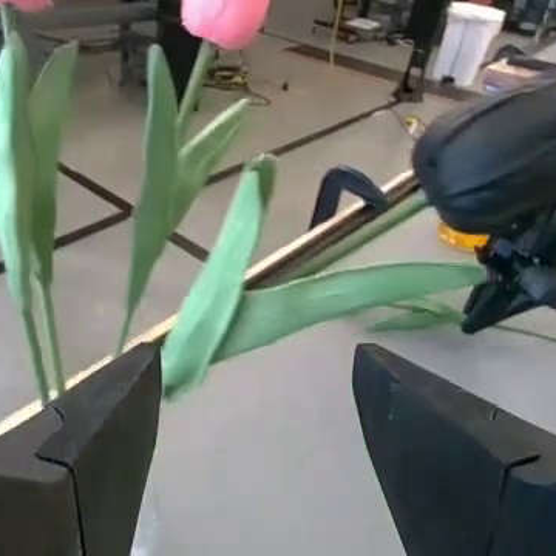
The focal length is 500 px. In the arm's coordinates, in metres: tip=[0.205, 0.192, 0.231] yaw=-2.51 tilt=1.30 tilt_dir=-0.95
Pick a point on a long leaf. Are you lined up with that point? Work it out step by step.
Long leaf: at (212, 300)
Where the gripper would land if it went straight down: below the picture
Gap right in the picture: about -0.012 m
Gap up in the picture: about 0.033 m
Picture right, in the arm's axes = (cos(yaw), sin(yaw)) = (cos(-2.51), sin(-2.51)) = (-0.807, -0.590)
Picture up, in the arm's axes = (-sin(yaw), cos(yaw)) = (0.590, -0.807)
Move = gap right * picture right + gap up * picture up = -0.012 * (-0.807, -0.590) + 0.033 * (0.590, -0.807) = (0.029, -0.020) m
Target = tip + move = (0.205, 0.192) + (0.029, -0.020) = (0.234, 0.172) m
Distance to move = sqrt(0.029^2 + (-0.020)^2) = 0.035 m
Lined up (within 0.02 m)? 0.035 >= 0.02, so no
